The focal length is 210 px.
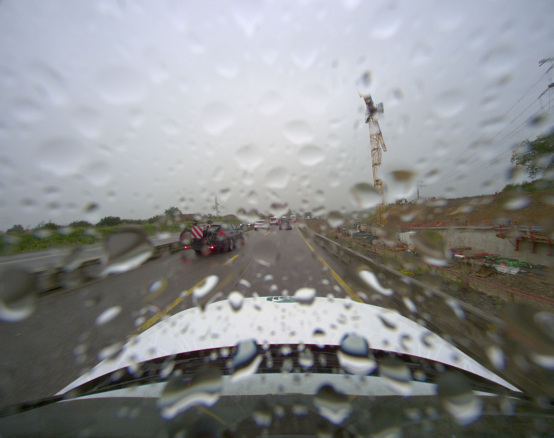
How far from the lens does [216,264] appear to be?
27.1ft

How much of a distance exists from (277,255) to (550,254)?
120ft

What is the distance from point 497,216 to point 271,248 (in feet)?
158

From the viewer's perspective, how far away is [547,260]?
2571cm

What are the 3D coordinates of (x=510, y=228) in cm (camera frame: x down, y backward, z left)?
(157, -2996, -3324)

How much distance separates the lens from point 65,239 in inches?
772

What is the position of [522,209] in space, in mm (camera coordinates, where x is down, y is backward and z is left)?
(-1450, -35607, -41539)

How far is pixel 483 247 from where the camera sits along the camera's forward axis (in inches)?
1369

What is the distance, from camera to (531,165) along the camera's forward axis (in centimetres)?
4533

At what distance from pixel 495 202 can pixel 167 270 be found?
60780mm

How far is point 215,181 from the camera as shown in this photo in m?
8.34

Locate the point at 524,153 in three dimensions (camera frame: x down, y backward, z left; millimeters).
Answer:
(-14067, -45949, -54089)

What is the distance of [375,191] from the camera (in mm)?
52861

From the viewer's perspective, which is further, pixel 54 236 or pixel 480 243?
pixel 480 243

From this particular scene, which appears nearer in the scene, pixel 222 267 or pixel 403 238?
pixel 222 267

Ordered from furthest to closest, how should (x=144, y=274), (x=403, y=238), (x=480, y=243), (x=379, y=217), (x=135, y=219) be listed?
(x=379, y=217) → (x=403, y=238) → (x=480, y=243) → (x=135, y=219) → (x=144, y=274)

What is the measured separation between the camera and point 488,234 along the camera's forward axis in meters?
34.1

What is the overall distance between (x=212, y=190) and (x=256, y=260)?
3306 mm

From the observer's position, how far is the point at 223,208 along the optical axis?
28.0 feet

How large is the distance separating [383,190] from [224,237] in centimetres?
5117

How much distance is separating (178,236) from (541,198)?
179 ft

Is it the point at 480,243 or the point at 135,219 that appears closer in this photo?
the point at 135,219

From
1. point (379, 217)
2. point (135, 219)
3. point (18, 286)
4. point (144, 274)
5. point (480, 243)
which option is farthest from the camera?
point (379, 217)
